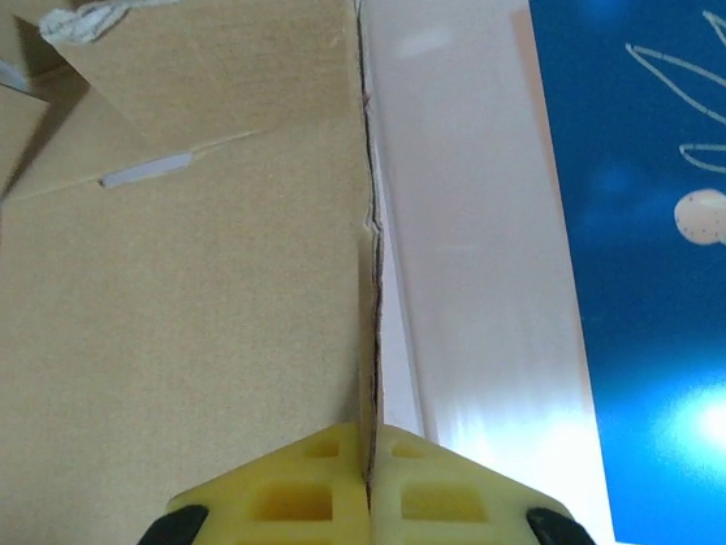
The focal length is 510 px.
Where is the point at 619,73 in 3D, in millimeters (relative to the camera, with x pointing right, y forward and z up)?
(183, 361, 142)

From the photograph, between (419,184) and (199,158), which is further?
(419,184)

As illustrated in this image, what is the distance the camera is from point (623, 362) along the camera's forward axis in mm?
371

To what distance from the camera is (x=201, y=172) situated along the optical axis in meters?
0.17

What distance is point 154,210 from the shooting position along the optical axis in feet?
0.57

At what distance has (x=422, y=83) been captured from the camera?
444mm

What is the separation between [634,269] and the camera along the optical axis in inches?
14.32

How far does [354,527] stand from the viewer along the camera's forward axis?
0.199 feet

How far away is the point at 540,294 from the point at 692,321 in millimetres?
102

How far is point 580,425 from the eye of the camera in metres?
0.39

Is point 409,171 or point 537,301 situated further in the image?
point 409,171

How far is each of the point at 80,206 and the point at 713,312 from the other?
1.226 ft

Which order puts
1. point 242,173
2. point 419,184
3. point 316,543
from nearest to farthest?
point 316,543
point 242,173
point 419,184

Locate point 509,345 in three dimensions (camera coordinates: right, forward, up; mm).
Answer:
(119, 416, -59)

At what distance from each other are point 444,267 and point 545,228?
0.297 ft

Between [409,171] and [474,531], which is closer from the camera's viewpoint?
[474,531]

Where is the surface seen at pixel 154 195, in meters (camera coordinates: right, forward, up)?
(-0.072, 0.176, 0.027)

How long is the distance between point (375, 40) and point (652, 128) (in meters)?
0.25

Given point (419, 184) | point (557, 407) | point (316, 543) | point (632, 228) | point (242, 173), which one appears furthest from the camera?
point (419, 184)

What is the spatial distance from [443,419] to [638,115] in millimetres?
286

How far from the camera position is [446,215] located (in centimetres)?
43.8

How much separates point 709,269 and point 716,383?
0.08 metres

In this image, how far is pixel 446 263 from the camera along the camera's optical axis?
441mm
